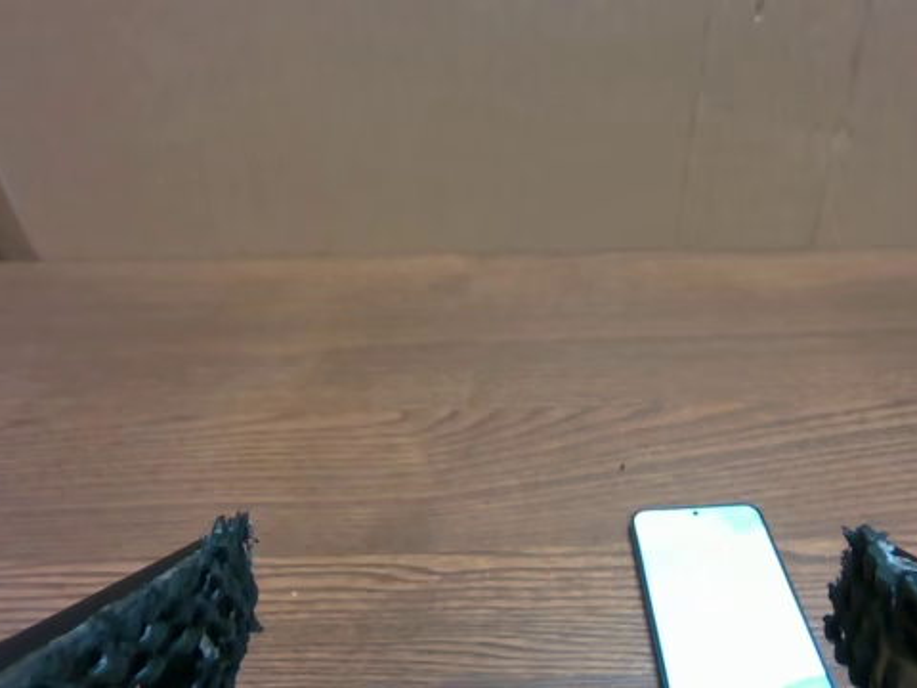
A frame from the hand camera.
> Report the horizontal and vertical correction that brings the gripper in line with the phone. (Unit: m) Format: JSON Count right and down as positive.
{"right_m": 0.09, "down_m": 0.18}
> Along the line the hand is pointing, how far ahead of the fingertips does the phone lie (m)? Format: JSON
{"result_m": 0.14}
